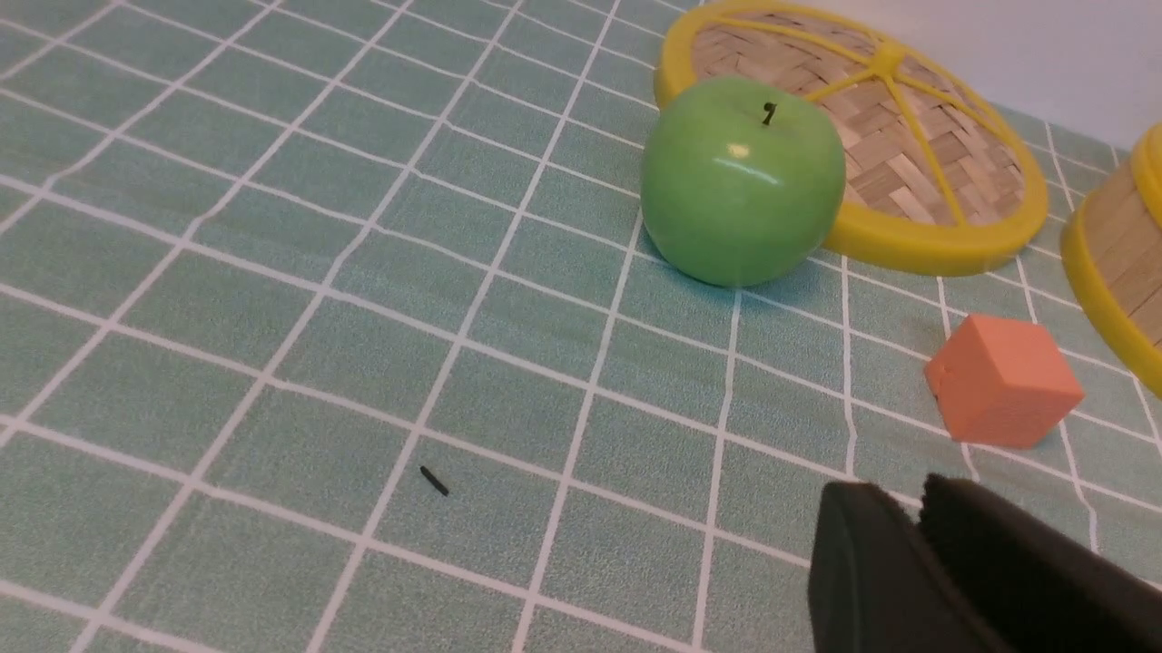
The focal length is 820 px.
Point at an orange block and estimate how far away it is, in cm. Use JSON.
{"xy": [1006, 388], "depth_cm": 29.0}
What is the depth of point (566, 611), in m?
0.22
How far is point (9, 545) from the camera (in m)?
0.20
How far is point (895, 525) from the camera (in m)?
0.10
